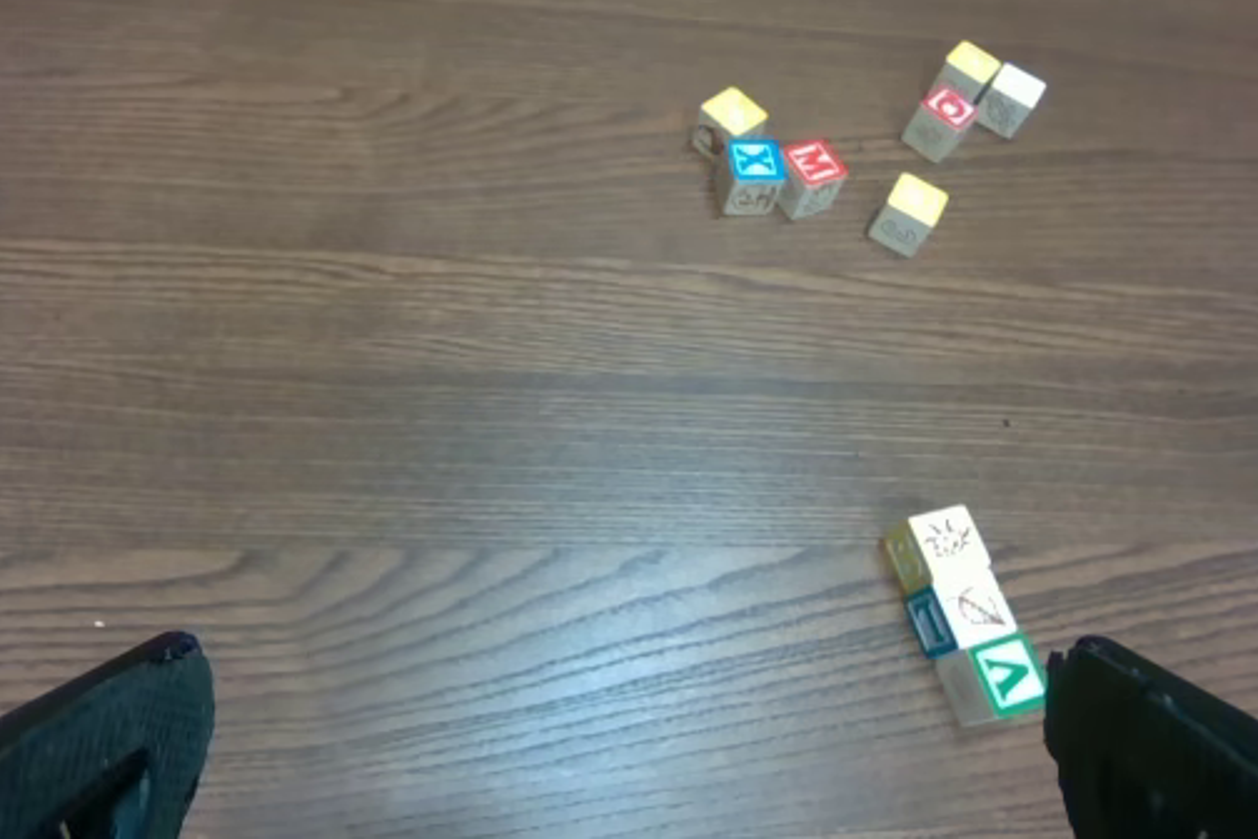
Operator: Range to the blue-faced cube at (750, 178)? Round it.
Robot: About 45 centimeters.
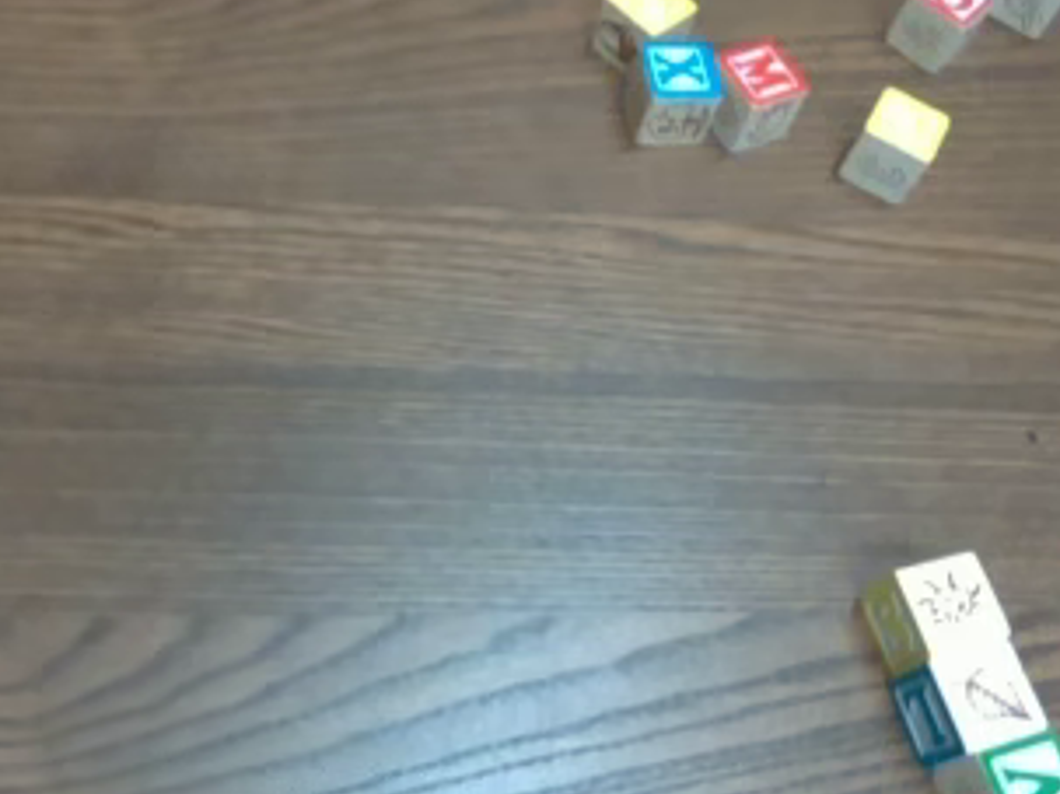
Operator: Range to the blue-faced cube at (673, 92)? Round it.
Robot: About 45 centimeters.
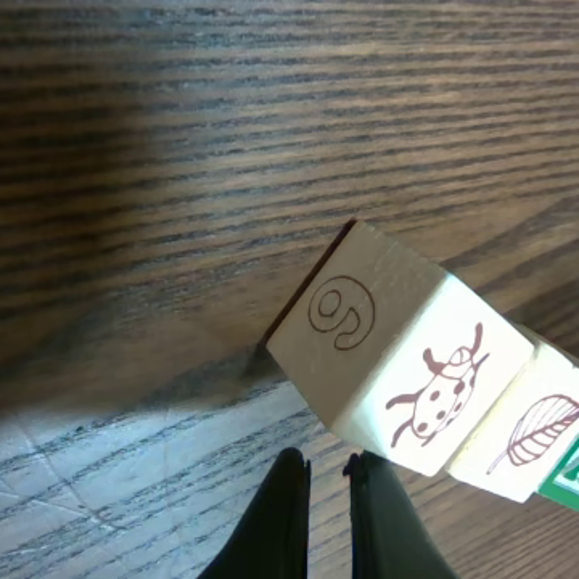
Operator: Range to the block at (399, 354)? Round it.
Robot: About 8 centimeters.
